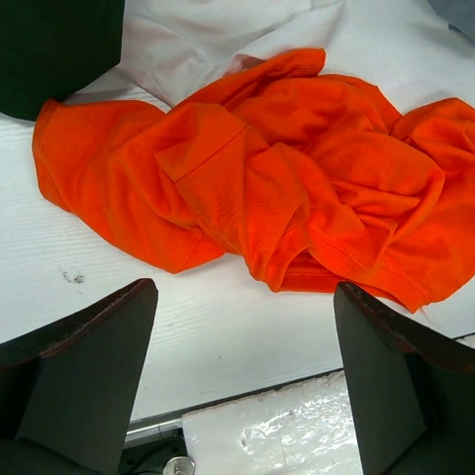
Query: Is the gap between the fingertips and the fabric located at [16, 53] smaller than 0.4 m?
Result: yes
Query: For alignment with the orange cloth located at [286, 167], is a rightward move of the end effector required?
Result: yes
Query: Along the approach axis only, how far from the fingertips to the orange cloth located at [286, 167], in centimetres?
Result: about 13.3 cm
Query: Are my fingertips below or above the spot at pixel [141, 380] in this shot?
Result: above
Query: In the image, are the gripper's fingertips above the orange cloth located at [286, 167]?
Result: no
